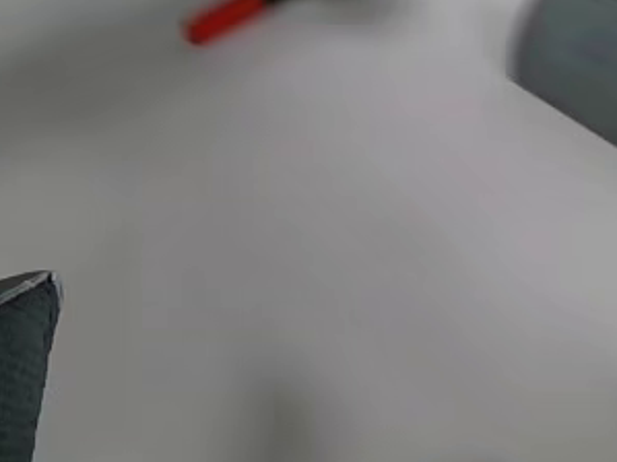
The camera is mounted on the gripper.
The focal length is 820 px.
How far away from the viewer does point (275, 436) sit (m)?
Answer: 0.174 m
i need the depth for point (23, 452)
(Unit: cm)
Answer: 8.5 cm
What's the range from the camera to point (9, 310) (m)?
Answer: 0.081 m
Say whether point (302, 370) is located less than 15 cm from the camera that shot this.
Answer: no
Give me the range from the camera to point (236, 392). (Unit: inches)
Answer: 7.2 in
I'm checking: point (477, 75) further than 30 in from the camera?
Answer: no
